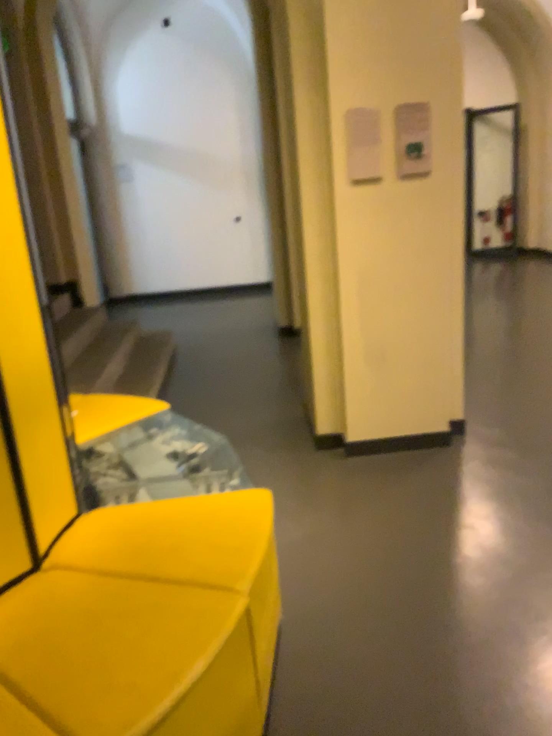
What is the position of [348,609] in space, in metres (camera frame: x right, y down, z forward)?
(0.25, 0.85, 2.10)

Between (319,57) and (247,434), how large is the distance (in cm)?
201

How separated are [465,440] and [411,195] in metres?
1.32

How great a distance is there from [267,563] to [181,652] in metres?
0.36

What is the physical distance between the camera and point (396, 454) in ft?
10.6

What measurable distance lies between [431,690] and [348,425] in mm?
1665

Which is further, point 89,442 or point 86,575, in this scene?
point 89,442

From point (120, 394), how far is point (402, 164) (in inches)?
88.4

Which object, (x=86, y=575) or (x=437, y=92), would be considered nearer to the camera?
(x=86, y=575)

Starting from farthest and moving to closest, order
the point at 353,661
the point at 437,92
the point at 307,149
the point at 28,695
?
the point at 307,149 → the point at 437,92 → the point at 353,661 → the point at 28,695

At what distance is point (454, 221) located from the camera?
2.98m

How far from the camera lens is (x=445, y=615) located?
203 cm

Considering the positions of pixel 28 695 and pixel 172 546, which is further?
pixel 172 546

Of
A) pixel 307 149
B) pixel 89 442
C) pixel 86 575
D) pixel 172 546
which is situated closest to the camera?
pixel 86 575

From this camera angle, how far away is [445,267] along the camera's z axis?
3023 mm

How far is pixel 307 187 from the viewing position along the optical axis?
312 cm

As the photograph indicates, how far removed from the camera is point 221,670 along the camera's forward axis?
136cm

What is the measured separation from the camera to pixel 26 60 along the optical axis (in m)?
1.78

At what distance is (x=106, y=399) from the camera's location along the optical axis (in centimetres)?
285

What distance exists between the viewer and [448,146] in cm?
287

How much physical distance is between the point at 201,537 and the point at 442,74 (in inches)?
89.8

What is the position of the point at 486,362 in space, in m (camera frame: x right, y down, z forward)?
(1.51, 0.02, 4.45)

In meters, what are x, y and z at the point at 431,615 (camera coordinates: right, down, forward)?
(0.51, 0.84, 2.03)
